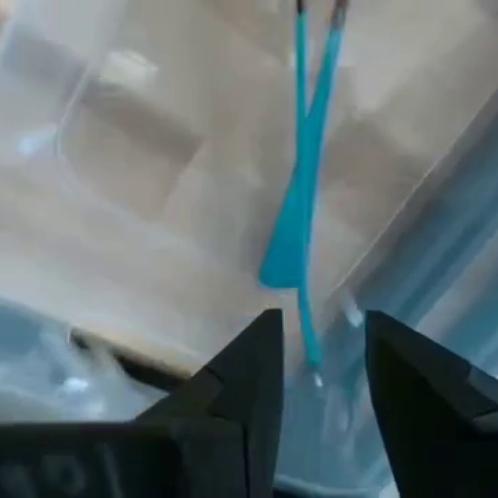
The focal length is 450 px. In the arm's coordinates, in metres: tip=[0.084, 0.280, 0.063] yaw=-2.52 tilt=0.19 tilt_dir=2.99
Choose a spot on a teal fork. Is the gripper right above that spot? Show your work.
Teal fork: pixel (298, 208)
Going straight down, the gripper lands at: (289, 212)
Offset right in the picture ≈ 0.003 m
Offset up in the picture ≈ 0.001 m
Picture right, in the arm's axes = (cos(yaw), sin(yaw)) = (cos(-2.52), sin(-2.52)) = (-0.813, -0.582)
Picture up, in the arm's axes = (-sin(yaw), cos(yaw)) = (0.582, -0.813)
Move = offset right × picture right + offset up × picture up = 0.003 × (-0.813, -0.582) + 0.001 × (0.582, -0.813) = (-0.002, -0.003) m
Goal = tip + move = (0.084, 0.280) + (-0.002, -0.003) = (0.082, 0.277) m
Length of the move = √((-0.002)² + (-0.003)²) = 0.004 m
Lined up (within 0.02 m)? 0.004 < 0.02, so yes
